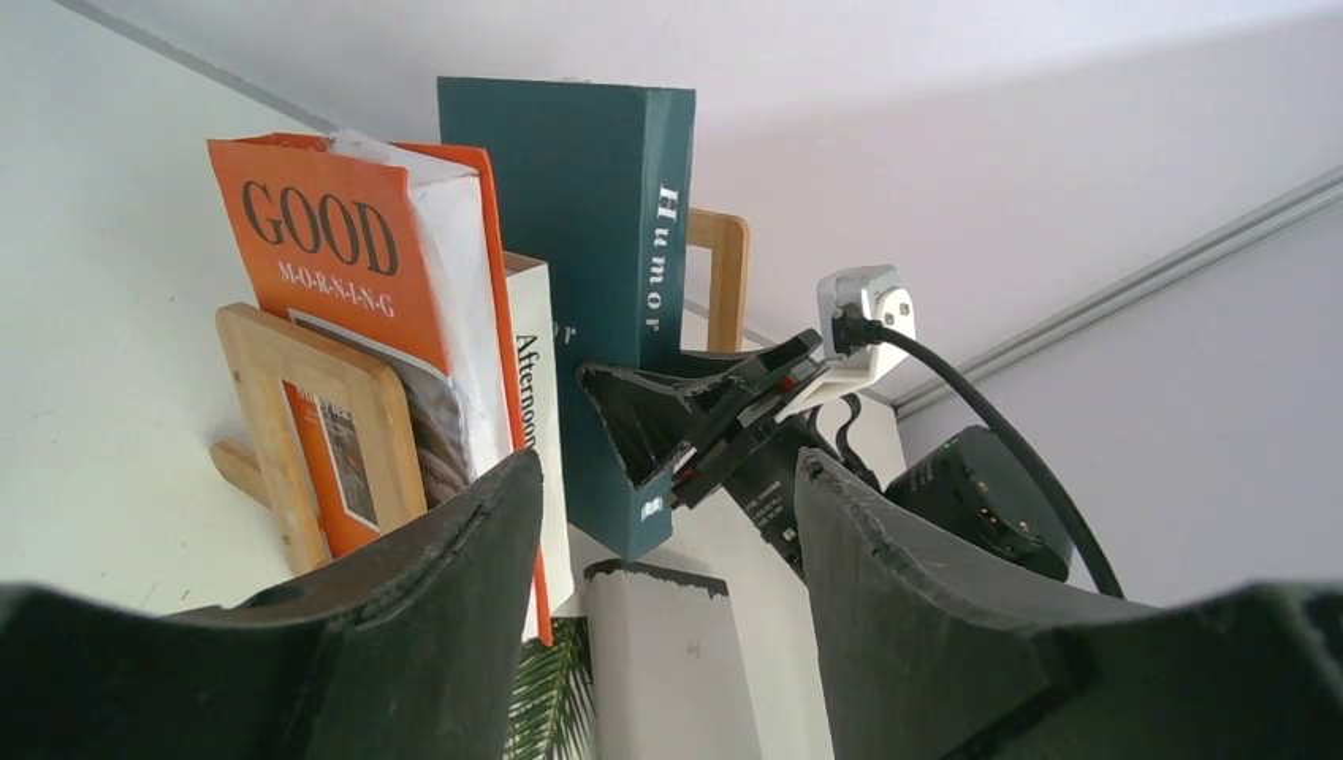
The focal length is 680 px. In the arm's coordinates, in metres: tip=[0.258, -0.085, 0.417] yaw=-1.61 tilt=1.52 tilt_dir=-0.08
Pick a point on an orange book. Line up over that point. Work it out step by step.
Orange book: pixel (357, 265)
Where the gripper would land: (262, 723)
Error right in the picture ~ -0.060 m, after correcting for the viewing angle (in raw pixels, the point is right of the landing spot)
Error up in the picture ~ 0.146 m
Picture right, in the arm's axes = (cos(yaw), sin(yaw)) = (cos(-1.61), sin(-1.61)) = (-0.039, -0.999)
Picture up, in the arm's axes = (-sin(yaw), cos(yaw)) = (0.999, -0.039)
Move = error right * picture right + error up * picture up = -0.060 * (-0.039, -0.999) + 0.146 * (0.999, -0.039) = (0.148, 0.054) m
Target = tip + move = (0.258, -0.085) + (0.148, 0.054) = (0.406, -0.031) m
Distance to move = sqrt(0.148**2 + 0.054**2) = 0.158 m
Lined up before the move (within 0.02 m)? 0.158 >= 0.02, so no
